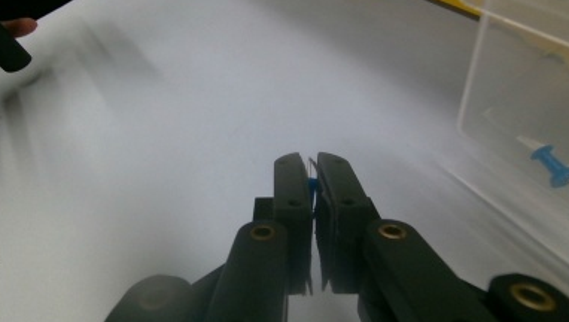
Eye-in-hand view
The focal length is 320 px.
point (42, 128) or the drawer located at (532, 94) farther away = Point (42, 128).
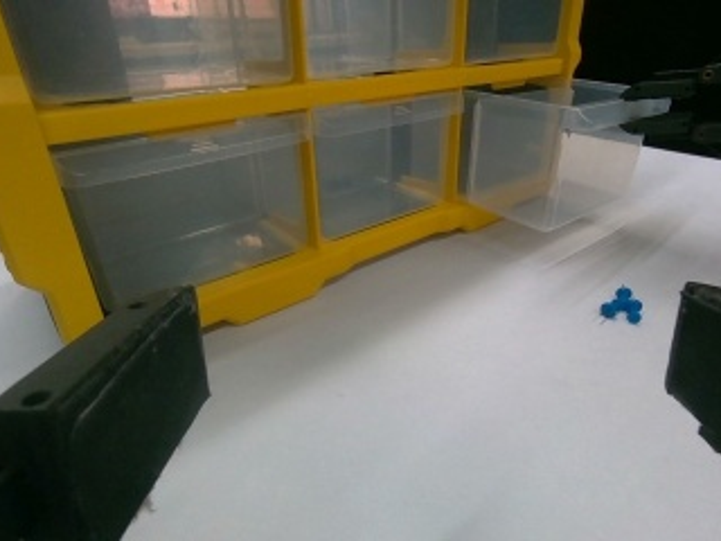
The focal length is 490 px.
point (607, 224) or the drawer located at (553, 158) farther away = Point (607, 224).
